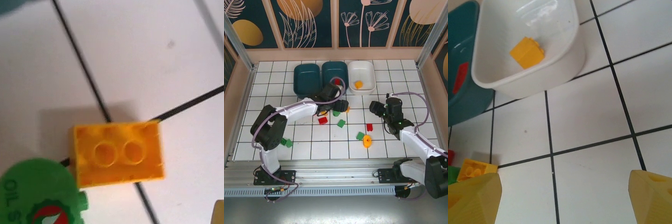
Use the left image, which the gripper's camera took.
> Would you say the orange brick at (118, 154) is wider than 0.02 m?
Yes.
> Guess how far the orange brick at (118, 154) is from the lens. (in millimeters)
Depth: 159 mm.
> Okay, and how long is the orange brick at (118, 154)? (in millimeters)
Looks like 49 mm.
